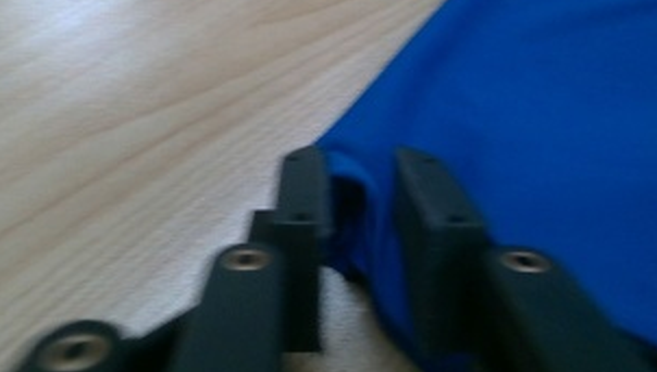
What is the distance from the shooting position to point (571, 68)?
134mm

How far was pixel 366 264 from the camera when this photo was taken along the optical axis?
0.298 ft

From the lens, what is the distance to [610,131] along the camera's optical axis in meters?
0.116

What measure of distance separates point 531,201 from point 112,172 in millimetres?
99

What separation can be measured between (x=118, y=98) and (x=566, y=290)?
116mm

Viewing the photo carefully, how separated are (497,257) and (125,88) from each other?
10.8 centimetres

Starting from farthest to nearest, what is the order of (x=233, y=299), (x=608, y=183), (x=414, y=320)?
(x=608, y=183) > (x=414, y=320) > (x=233, y=299)

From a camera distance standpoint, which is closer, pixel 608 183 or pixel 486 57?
pixel 608 183

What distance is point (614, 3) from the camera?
0.516ft

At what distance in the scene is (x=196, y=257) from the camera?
108 millimetres

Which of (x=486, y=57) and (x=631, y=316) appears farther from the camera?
(x=486, y=57)

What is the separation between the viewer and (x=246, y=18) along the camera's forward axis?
147mm

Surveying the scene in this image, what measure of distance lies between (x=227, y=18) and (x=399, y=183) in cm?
8.9

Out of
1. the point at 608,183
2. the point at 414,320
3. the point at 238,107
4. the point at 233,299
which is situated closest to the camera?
the point at 233,299

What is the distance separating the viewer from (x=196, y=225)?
111 mm

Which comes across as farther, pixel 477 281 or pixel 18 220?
pixel 18 220

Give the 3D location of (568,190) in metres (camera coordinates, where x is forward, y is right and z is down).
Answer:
(0.103, 0.052, 0.001)

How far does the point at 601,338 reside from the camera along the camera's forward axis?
0.185ft

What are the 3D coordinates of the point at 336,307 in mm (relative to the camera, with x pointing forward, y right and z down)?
(95, 1, 24)

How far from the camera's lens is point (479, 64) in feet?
0.434

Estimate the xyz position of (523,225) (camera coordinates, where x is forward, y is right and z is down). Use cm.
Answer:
(9.9, 4.0, 0.8)

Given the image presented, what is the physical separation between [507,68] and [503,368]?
91mm
